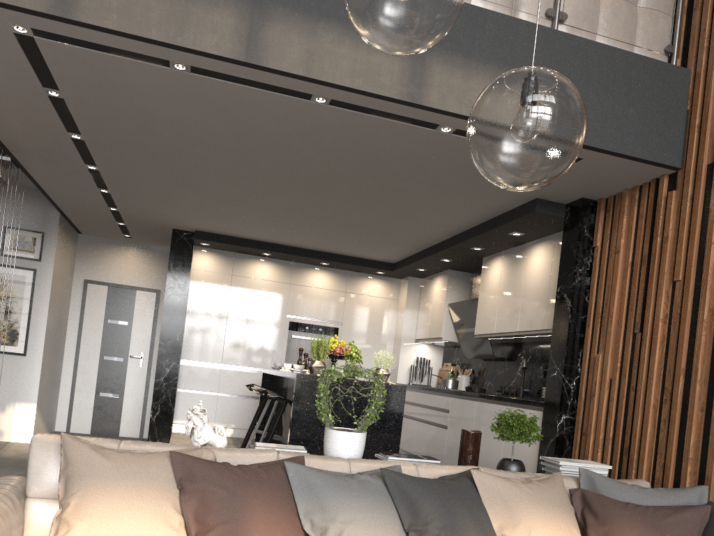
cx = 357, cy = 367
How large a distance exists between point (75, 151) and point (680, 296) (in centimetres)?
439

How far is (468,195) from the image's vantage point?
4.64 metres

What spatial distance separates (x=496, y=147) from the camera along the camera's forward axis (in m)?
1.19

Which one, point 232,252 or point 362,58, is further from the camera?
point 232,252

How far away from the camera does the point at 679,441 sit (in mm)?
3470

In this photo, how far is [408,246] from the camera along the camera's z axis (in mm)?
6653

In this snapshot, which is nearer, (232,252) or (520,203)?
(520,203)

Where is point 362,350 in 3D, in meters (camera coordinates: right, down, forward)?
(0.07, -0.23, 8.08)

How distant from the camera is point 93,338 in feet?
26.9

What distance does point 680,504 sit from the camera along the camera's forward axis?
280 cm

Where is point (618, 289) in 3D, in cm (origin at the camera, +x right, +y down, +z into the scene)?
(176, -52, 411)

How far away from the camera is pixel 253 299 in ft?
25.3

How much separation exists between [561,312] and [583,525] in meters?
2.12

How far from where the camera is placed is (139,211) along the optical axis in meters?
6.43

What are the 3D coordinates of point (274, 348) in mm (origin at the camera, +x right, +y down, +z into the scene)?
(-1053, -240, 7777)

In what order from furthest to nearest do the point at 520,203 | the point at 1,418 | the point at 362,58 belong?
the point at 1,418, the point at 520,203, the point at 362,58

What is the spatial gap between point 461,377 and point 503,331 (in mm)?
1465

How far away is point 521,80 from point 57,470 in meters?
2.11

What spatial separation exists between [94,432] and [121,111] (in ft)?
17.9

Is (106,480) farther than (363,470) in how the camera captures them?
No

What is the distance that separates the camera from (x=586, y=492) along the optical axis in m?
2.83

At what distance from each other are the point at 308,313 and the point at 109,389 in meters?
2.92

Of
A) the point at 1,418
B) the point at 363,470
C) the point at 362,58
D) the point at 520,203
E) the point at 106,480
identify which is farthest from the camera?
the point at 1,418
